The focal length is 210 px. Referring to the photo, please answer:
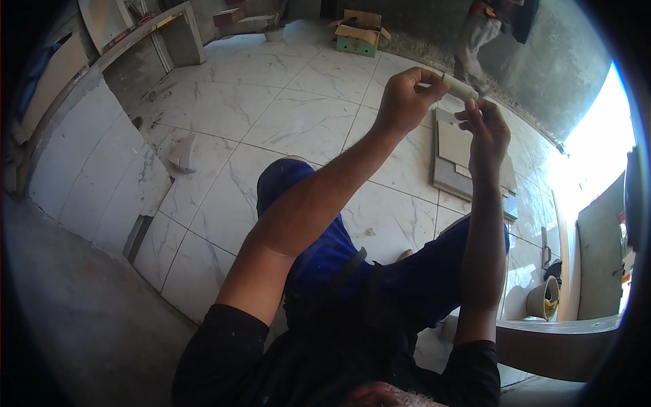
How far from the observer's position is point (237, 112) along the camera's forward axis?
42.69 inches

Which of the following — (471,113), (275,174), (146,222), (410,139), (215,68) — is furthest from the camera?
(215,68)

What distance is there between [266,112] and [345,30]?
939mm

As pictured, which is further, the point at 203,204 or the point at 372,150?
the point at 203,204

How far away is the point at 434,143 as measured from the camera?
3.173 ft

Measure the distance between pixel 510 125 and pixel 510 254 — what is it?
1.298m

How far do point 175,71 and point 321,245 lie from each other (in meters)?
2.377

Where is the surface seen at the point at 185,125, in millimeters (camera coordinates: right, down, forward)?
(-864, -463, 1052)

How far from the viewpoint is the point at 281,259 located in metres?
0.289

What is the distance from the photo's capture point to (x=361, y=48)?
135.8 centimetres

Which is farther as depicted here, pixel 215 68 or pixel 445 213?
pixel 215 68

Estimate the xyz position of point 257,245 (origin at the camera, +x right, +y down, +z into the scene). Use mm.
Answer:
(-92, 66, 280)

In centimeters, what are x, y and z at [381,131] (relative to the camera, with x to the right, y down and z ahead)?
(7.6, -8.7, 25.2)

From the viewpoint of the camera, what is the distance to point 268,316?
0.775 feet

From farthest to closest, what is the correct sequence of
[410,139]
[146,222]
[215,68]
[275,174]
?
[215,68] → [410,139] → [146,222] → [275,174]

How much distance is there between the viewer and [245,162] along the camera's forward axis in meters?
0.921

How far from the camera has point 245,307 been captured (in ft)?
0.736

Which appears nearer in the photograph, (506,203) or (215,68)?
(506,203)

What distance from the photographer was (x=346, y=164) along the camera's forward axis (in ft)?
0.868

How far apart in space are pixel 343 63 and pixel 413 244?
1364 mm

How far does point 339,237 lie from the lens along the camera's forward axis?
41.6 centimetres

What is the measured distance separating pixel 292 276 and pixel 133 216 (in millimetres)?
825

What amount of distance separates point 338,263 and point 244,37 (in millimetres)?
2507
